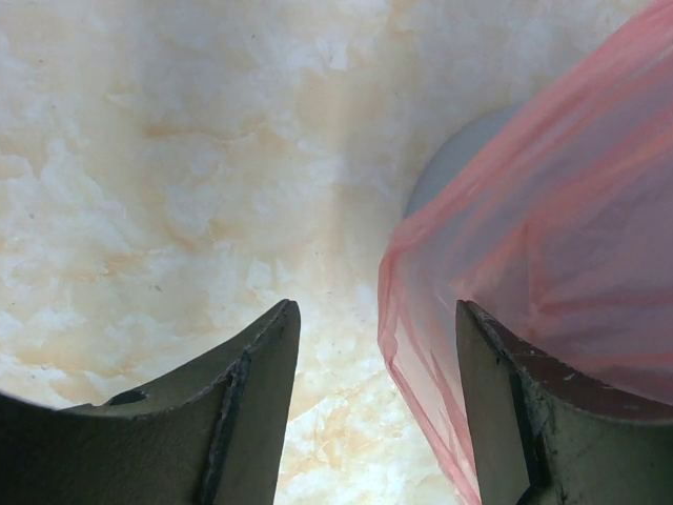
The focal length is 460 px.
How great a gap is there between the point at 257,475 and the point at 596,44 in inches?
12.67

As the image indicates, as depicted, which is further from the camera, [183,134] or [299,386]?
[299,386]

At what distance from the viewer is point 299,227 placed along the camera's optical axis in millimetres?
264

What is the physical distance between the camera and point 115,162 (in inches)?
9.41

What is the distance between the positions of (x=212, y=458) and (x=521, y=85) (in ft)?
0.921

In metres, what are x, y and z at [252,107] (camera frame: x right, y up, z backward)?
(-0.044, 0.078, -0.248)

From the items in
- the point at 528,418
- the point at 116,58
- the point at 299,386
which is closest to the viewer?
the point at 528,418

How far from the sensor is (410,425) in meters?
0.304

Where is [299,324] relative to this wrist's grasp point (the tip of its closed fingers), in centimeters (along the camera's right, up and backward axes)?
(-2.6, -0.6, -1.0)

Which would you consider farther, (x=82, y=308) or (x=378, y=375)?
(x=378, y=375)

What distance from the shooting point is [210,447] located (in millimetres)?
75

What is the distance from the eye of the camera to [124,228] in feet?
0.806

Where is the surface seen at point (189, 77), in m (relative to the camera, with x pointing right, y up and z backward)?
(-0.075, 0.090, -0.239)

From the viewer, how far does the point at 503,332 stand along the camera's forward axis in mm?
109

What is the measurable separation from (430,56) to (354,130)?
64mm

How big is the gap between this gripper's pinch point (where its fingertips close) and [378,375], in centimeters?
15.6

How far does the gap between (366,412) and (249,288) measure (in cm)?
11.3

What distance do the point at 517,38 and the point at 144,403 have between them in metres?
0.290

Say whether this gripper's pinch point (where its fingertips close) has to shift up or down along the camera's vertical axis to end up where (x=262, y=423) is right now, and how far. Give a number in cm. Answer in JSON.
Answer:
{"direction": "down", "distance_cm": 1.9}

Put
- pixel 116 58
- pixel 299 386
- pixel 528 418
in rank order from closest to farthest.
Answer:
pixel 528 418, pixel 116 58, pixel 299 386

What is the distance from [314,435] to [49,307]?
0.166 meters

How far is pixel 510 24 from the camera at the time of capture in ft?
0.883

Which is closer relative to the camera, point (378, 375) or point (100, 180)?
point (100, 180)

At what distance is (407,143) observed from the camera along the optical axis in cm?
26.9

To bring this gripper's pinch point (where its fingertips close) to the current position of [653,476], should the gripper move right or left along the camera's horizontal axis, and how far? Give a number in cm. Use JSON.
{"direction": "right", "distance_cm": 2.0}

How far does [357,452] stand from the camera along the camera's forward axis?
29.9 centimetres

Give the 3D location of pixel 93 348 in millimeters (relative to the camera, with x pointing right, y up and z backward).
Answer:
(-129, -51, -253)
